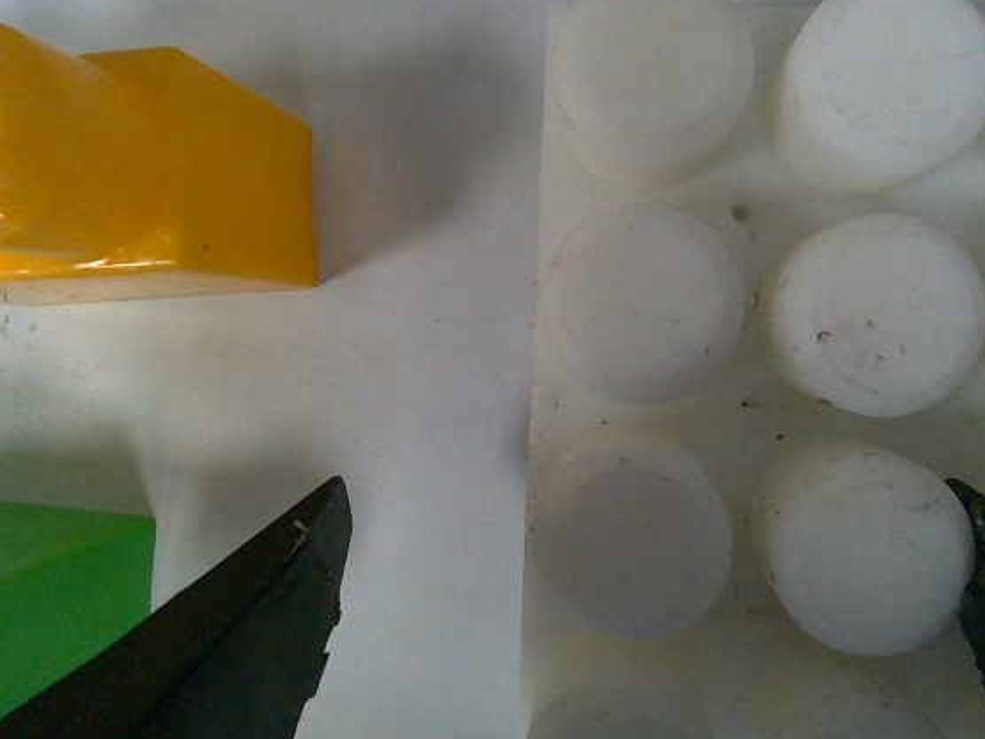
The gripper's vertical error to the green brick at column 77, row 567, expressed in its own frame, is 2 cm down.
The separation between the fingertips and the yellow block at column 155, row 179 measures 8 cm.
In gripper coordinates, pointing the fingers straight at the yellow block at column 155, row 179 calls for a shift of 6 cm left and 4 cm up.
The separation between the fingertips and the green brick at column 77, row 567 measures 9 cm.
